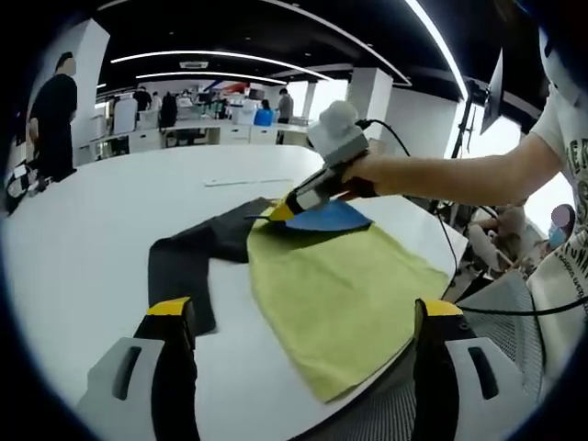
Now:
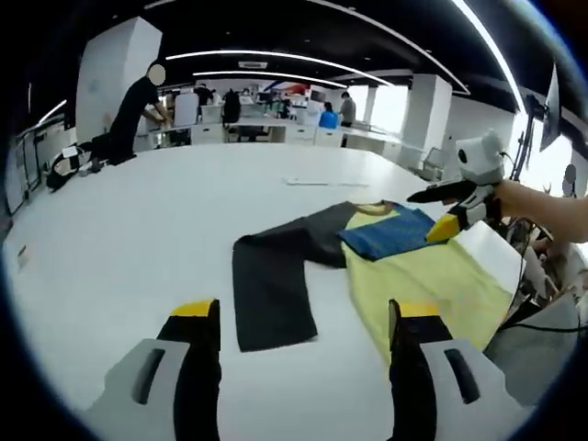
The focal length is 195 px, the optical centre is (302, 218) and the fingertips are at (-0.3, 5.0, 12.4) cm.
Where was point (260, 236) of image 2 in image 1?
[173, 238]
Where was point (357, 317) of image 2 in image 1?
[257, 309]
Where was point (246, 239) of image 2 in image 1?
[161, 242]
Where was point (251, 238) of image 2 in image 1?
[165, 241]
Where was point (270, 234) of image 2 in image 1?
[182, 236]
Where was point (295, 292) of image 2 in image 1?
[199, 289]
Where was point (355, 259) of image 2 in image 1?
[257, 253]
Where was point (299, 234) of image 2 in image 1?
[205, 233]
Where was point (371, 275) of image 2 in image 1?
[275, 267]
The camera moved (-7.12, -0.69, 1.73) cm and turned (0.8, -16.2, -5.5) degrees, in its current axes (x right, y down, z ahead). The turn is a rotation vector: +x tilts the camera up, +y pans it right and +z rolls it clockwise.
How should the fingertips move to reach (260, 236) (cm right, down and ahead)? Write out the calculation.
In image 1: (173, 238)
Lens distortion: too large to triangulate
Depth ≈ 31.1 cm
Right of the camera ≈ -6.9 cm
Down from the camera ≈ 2.9 cm
Offset = (right, down, depth) - fingertips = (-6.9, 2.9, 31.1) - (-0.3, 5.0, 12.4) = (-6.6, -2.1, 18.7) cm
If I closed now, would that point be between the fingertips? no
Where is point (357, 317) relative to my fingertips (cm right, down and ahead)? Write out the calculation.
In image 1: (257, 309)
Lens distortion: too large to triangulate
Depth ≈ 21.6 cm
Right of the camera ≈ 6.9 cm
Down from the camera ≈ 12.4 cm
Offset = (right, down, depth) - fingertips = (6.9, 12.4, 21.6) - (-0.3, 5.0, 12.4) = (7.2, 7.4, 9.2) cm
If I closed now, would that point be between the fingertips? no
